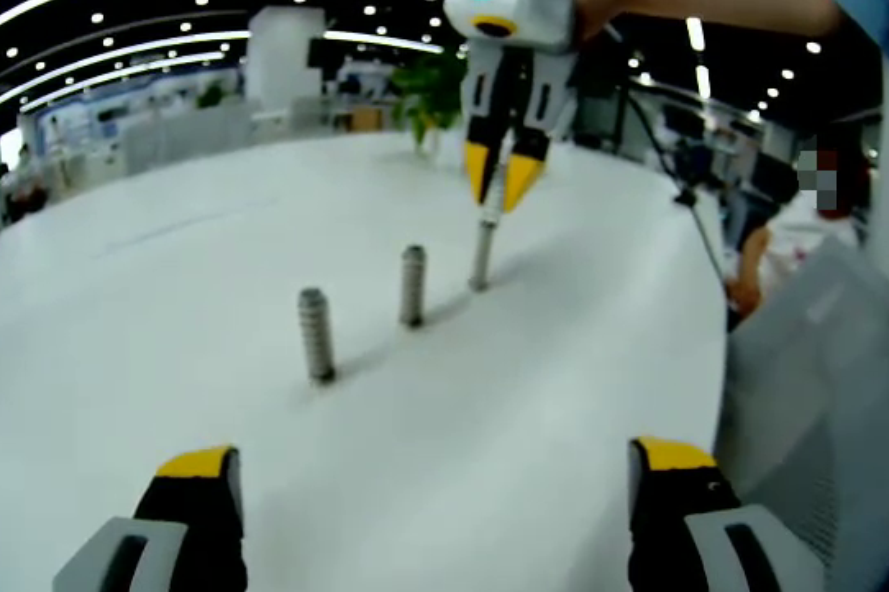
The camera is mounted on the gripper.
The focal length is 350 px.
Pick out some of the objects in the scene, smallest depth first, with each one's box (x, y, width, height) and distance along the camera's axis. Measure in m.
green potted plant: [392, 52, 74, 102]; 0.622 m
green potted plant: [197, 82, 28, 26]; 2.139 m

